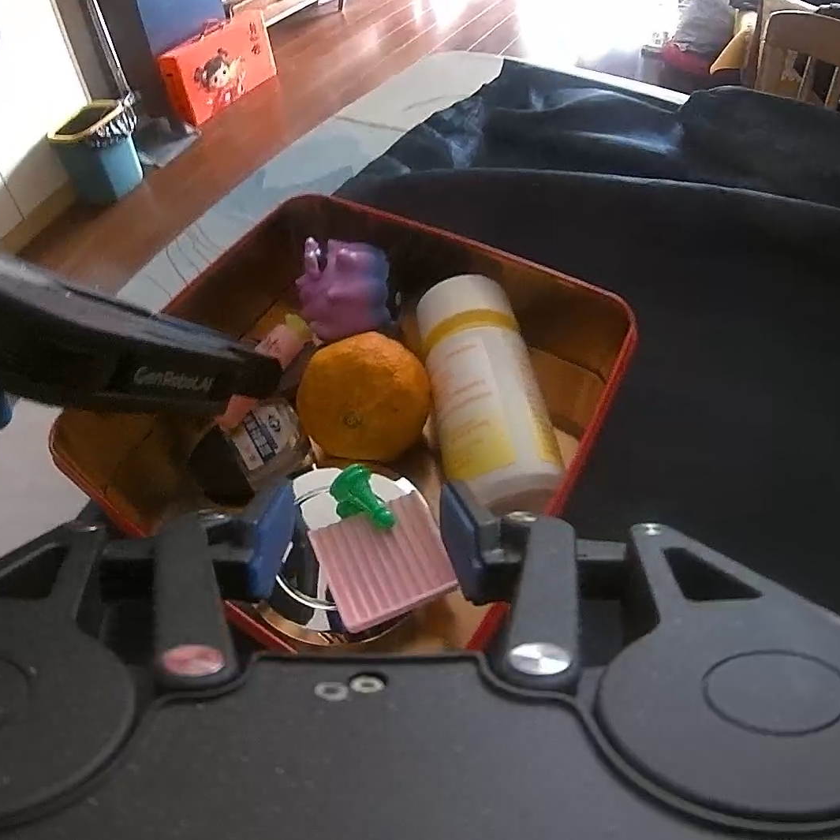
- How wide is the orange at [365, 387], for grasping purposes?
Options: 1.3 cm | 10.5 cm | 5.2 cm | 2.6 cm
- 5.2 cm
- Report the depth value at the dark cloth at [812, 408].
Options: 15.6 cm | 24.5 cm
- 24.5 cm
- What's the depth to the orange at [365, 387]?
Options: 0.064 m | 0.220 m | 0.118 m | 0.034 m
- 0.220 m
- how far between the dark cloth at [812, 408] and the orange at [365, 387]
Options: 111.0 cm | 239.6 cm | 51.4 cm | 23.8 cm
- 23.8 cm
